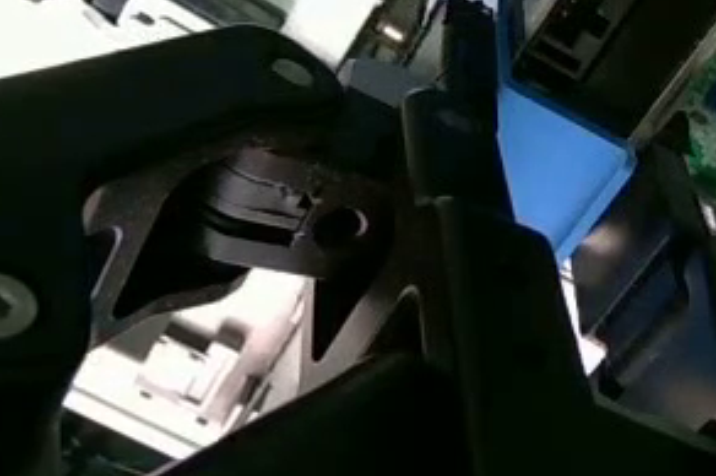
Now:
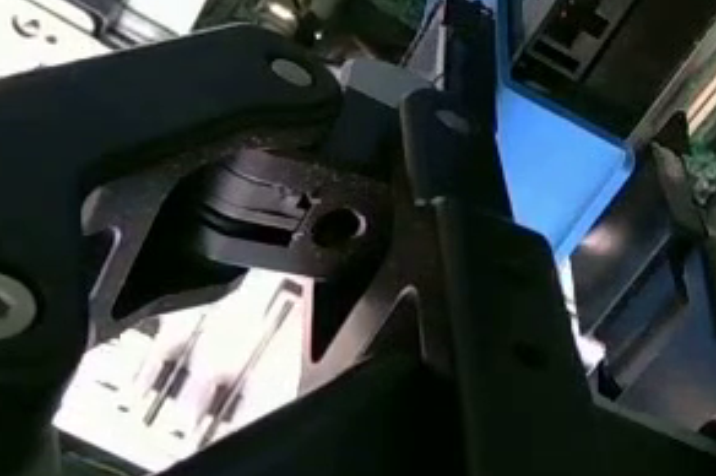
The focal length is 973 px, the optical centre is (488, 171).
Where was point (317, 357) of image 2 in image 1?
on the gripper
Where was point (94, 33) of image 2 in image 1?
hidden
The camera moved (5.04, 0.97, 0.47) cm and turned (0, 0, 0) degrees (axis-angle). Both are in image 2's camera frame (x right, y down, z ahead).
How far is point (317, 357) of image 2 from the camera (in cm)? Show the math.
In image 1: it moves with the camera, so can't triangulate
Depth by eye ≈ 10.8 cm
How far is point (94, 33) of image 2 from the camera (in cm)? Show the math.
In image 1: hidden, so can't triangulate
Depth by eye ≈ 31.4 cm
